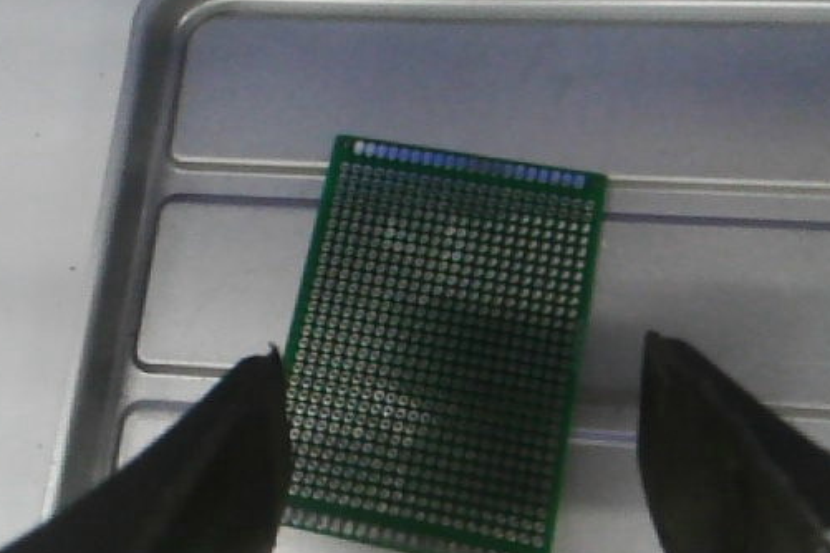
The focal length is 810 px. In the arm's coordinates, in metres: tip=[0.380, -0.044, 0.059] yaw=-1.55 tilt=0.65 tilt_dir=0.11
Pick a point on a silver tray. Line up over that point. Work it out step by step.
Silver tray: pixel (781, 115)
Spot straight below the gripper: (484, 413)
Offset right in the image ≈ 0.066 m
Offset up in the image ≈ 0.061 m
Image right, in the arm's axes = (cos(yaw), sin(yaw)) = (cos(-1.55), sin(-1.55)) = (0.021, -1.000)
Image up, in the arm's axes = (-sin(yaw), cos(yaw)) = (1.000, 0.021)
Move = offset right × image right + offset up × image up = 0.066 × (0.021, -1.000) + 0.061 × (1.000, 0.021) = (0.062, -0.065) m
New position = tip + move = (0.380, -0.044) + (0.062, -0.065) = (0.442, -0.109) m
Length of the move = √(0.062² + (-0.065)²) = 0.090 m
Already lined up (within 0.02 m)? 0.090 ≥ 0.02, so no
